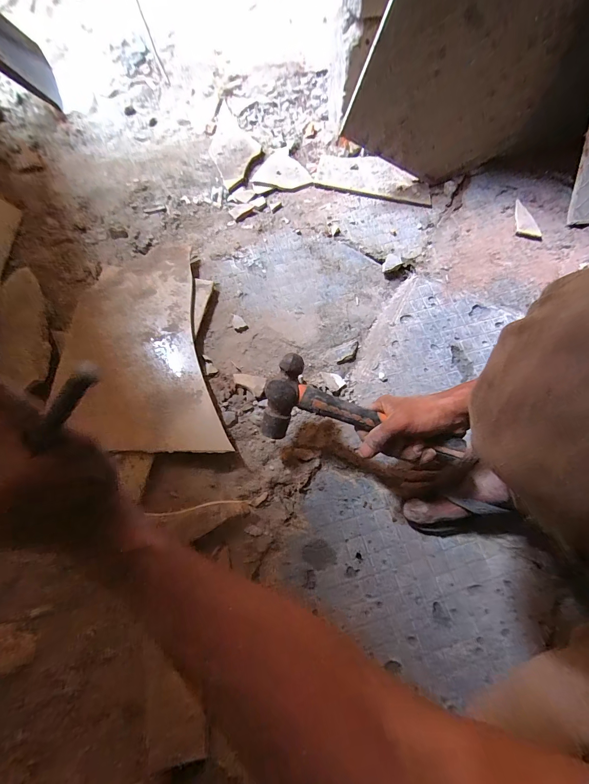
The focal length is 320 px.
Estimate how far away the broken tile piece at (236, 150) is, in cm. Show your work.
Opposite edges: (223, 99), (230, 191)
Actual size ≈ 21.6 cm
Size in the image = √((230 − 223)² + (191 − 99)²) = 92 px
Depth = focal length × actual size ÷ size in the image = 320 × 21.6 ÷ 92 = 75.1 cm
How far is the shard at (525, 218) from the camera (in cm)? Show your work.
Opposite edges: (516, 199), (539, 240)
Actual size ≈ 10.0 cm
Size in the image = √((539 − 516)² + (240 − 199)²) = 47 px
Depth = focal length × actual size ÷ size in the image = 320 × 10.0 ÷ 47 = 68.1 cm
